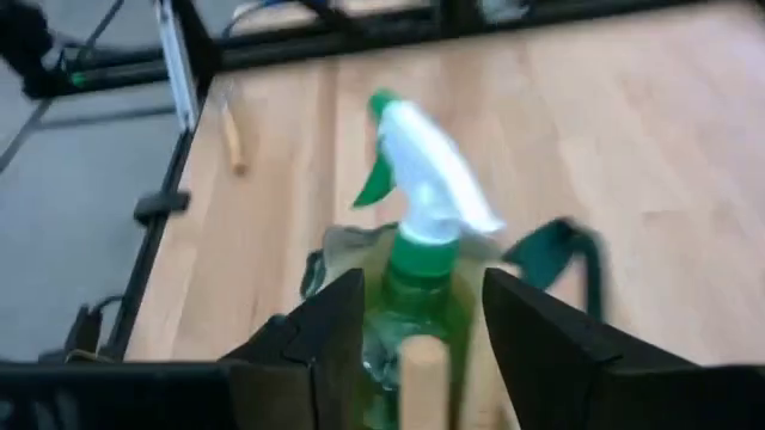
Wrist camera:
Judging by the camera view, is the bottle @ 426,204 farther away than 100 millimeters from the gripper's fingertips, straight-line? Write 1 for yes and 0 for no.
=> 0
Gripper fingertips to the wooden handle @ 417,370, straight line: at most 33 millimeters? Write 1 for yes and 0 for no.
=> 0
